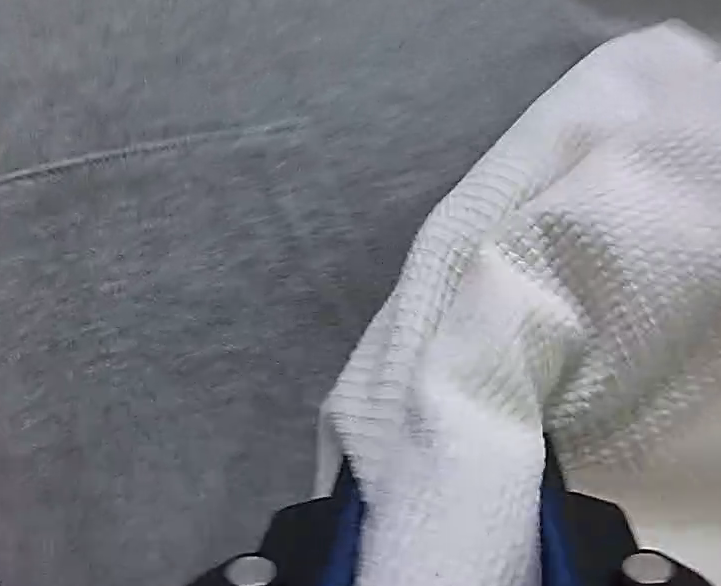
Query: what is distance of pixel [500, 323] to the camera
Use centimetres.
Result: 10.5 cm
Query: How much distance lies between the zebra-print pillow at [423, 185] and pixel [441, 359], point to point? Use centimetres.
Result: no zebra-print pillow in view
Query: Checking: how far is the white knit garment at [648, 277] from my camera right now? Use centimetres.
Result: 10.7 cm
Query: What depth does the camera see pixel [5, 26] at? Use centimetres.
Result: 11.3 cm
